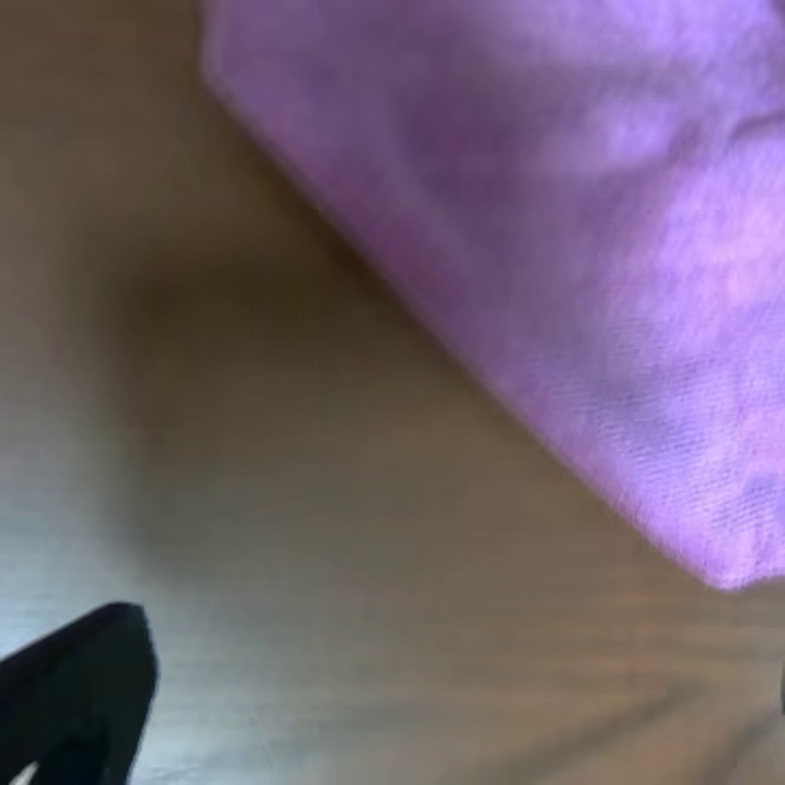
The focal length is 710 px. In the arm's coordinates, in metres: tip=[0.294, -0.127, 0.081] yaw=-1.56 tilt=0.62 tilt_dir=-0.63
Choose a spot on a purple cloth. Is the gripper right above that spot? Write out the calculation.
Purple cloth: at (616, 173)
Where the gripper would land: (315, 533)
Offset right in the image ≈ 0.081 m
Offset up in the image ≈ 0.099 m
Image right, in the arm's axes = (cos(yaw), sin(yaw)) = (cos(-1.56), sin(-1.56)) = (0.011, -1.000)
Image up, in the arm's axes = (-sin(yaw), cos(yaw)) = (1.000, 0.011)
Move = offset right × image right + offset up × image up = 0.081 × (0.011, -1.000) + 0.099 × (1.000, 0.011) = (0.100, -0.080) m
Goal = tip + move = (0.294, -0.127) + (0.100, -0.080) = (0.394, -0.207) m
Length of the move = √(0.100² + (-0.080)²) = 0.128 m
Lined up (within 0.02 m)? 0.128 ≥ 0.02, so no
